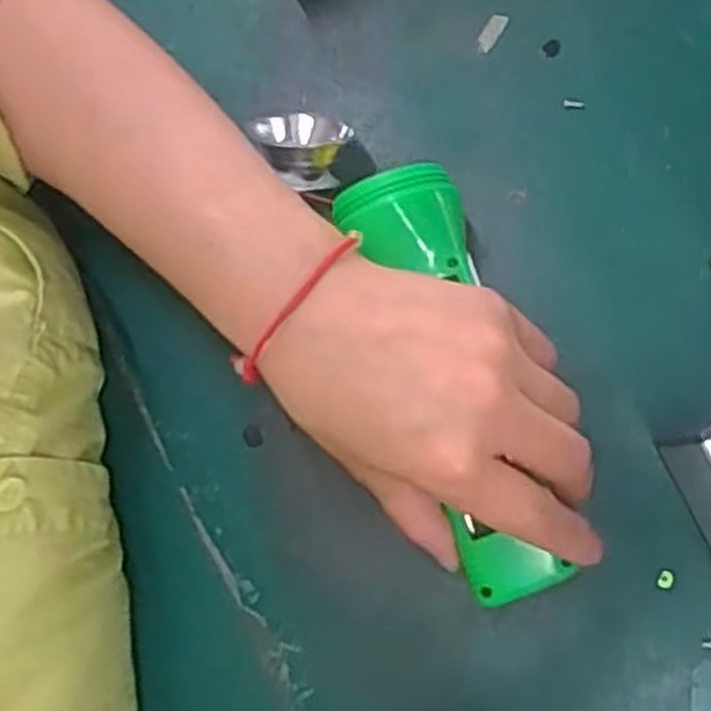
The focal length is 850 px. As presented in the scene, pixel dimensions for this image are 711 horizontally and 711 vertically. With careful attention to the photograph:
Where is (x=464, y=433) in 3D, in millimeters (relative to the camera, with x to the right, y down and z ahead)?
(35, 23, 269)

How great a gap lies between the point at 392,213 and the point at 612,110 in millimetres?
117

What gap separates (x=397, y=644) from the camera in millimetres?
356

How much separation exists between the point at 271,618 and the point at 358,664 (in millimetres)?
38

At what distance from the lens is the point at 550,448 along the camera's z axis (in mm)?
287

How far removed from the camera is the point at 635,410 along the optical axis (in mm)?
348

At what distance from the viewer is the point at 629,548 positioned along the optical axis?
342 millimetres

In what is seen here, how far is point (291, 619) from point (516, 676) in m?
0.09

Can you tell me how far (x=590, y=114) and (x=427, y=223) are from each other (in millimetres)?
99

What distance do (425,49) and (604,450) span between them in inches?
7.73

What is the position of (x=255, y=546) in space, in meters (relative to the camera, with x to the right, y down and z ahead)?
(-0.037, 0.073, 0.366)

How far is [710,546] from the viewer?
0.33 meters

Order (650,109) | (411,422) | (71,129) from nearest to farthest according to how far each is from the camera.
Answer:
1. (411,422)
2. (71,129)
3. (650,109)

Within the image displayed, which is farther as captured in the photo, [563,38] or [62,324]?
[563,38]

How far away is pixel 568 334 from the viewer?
1.178 ft

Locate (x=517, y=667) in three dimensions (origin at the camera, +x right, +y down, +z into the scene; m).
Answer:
(0.065, 0.117, 0.346)

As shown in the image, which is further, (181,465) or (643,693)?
(181,465)

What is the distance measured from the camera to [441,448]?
27.0cm

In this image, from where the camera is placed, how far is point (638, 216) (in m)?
0.35

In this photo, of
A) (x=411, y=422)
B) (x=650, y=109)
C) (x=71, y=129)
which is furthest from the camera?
(x=650, y=109)

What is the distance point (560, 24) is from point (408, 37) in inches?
2.81

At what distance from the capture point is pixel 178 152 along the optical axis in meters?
0.29

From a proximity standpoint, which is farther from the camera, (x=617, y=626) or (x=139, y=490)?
(x=139, y=490)
